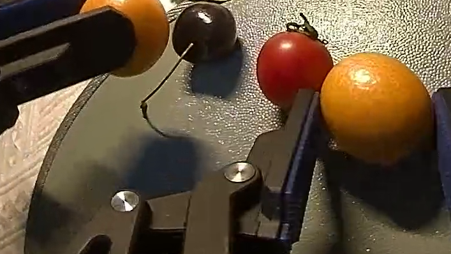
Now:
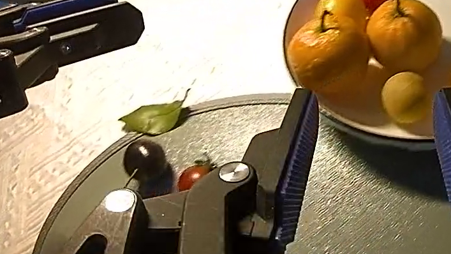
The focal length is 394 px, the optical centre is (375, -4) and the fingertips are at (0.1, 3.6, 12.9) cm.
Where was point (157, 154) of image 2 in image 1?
[223, 23]
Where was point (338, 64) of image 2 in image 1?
out of view
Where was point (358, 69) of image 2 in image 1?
out of view
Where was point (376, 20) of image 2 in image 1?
out of view
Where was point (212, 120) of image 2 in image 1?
out of view
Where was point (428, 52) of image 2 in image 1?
out of view
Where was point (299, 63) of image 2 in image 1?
out of view
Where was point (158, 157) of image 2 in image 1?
[225, 26]
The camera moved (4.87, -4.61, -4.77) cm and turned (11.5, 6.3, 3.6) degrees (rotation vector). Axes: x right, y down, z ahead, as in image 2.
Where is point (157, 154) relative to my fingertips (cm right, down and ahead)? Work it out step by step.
Match in image 1: (223, 23)
Lens distortion: too large to triangulate
Estimated depth ≈ 18.5 cm
Right of the camera ≈ -12.4 cm
Down from the camera ≈ 9.0 cm
Offset = (right, down, depth) − fingertips = (-12.4, 9.0, 18.5) − (0.1, 3.6, 12.9) = (-12.5, 5.4, 5.6) cm
Between the fingers? no
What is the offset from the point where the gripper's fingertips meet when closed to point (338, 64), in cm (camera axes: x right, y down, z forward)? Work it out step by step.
Match in image 1: out of view, so can't triangulate
Estimated depth ≈ 19.5 cm
Right of the camera = (x − centre x) × depth ÷ focal length = (338 − 375) × 19.5 ÷ 394 = -1.8 cm
Down from the camera = (y − centre y) × depth ÷ focal length = (64 − (-4)) × 19.5 ÷ 394 = 3.4 cm
Offset = (right, down, depth) − fingertips = (-1.8, 3.4, 19.5) − (0.1, 3.6, 12.9) = (-1.9, -0.2, 6.6) cm
Between the fingers? no
